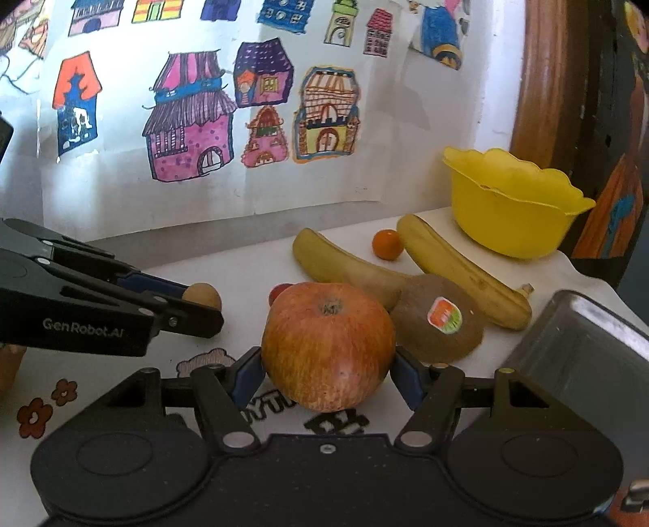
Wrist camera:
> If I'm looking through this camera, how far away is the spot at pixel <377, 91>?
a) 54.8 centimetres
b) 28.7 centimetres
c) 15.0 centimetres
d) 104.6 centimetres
b) 28.7 centimetres
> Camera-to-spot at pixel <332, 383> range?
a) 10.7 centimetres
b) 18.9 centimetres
a) 10.7 centimetres
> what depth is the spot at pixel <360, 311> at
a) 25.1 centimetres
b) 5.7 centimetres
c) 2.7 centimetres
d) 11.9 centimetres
d) 11.9 centimetres
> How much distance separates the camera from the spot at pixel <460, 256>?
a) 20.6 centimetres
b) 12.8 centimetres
a) 20.6 centimetres
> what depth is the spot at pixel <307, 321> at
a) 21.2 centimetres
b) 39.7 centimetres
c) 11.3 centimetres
c) 11.3 centimetres
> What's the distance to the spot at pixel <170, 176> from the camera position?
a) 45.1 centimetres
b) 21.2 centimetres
b) 21.2 centimetres
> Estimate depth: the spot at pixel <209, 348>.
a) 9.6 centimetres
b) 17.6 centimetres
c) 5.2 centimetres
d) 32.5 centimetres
b) 17.6 centimetres
